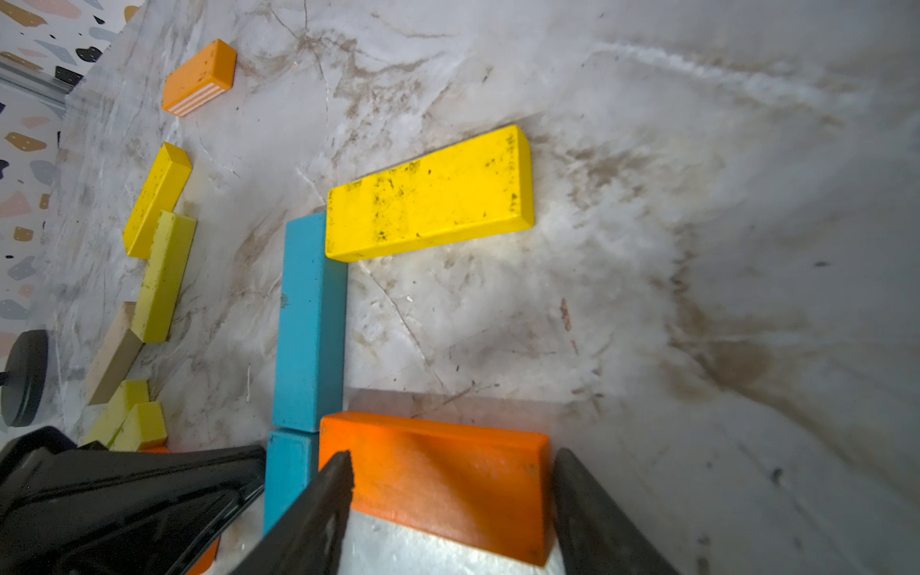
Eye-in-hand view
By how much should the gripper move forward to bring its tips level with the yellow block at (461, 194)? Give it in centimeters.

4.8

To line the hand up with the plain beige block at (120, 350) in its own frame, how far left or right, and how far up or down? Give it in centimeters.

left 26.8 / down 7.0

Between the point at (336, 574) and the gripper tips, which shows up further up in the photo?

the gripper tips

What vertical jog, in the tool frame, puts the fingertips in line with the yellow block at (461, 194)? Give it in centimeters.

up 6.5

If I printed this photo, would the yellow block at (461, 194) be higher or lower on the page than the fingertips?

higher

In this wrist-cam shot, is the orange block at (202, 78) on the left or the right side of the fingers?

left

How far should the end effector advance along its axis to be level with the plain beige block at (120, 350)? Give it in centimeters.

14.3

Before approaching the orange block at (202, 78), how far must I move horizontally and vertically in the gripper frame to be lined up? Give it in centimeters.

left 18.5 / up 10.9

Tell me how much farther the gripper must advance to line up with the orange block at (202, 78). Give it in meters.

0.208

